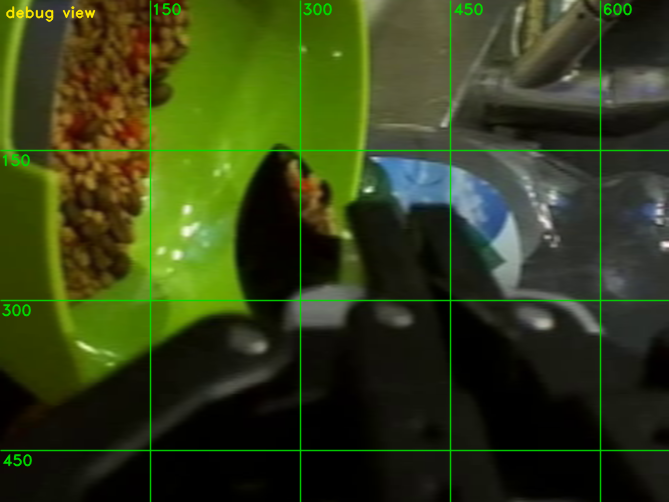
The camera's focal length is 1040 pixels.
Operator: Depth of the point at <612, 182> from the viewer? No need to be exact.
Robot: 47 centimetres
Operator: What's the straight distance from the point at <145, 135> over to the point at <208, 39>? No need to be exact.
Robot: 5 centimetres
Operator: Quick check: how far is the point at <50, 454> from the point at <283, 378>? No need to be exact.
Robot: 3 centimetres
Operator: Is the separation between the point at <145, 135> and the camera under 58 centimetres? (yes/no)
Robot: yes
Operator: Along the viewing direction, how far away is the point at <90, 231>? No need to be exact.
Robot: 34 centimetres
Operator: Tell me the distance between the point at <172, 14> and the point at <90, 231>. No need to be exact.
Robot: 9 centimetres
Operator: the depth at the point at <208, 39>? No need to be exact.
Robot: 39 centimetres
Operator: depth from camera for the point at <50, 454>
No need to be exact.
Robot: 10 centimetres
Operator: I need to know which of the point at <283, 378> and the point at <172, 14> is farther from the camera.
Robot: the point at <172, 14>
